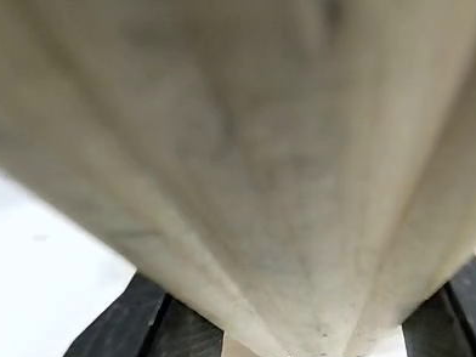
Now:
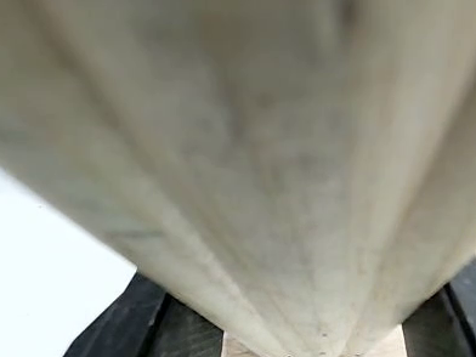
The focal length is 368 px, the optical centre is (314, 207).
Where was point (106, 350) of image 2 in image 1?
on the gripper
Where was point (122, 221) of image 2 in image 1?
on the gripper
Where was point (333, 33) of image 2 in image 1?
moved
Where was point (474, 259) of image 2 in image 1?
on the gripper
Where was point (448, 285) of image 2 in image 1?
on the gripper
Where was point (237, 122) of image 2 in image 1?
moved
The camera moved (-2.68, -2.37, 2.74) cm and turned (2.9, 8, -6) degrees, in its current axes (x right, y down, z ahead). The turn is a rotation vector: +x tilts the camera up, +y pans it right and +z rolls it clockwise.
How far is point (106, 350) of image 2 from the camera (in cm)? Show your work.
Same point in image 1: it moves with the camera, so can't triangulate
Depth ~ 5.8 cm
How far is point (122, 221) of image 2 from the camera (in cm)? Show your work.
Same point in image 1: it moves with the camera, so can't triangulate
Depth ~ 4.8 cm
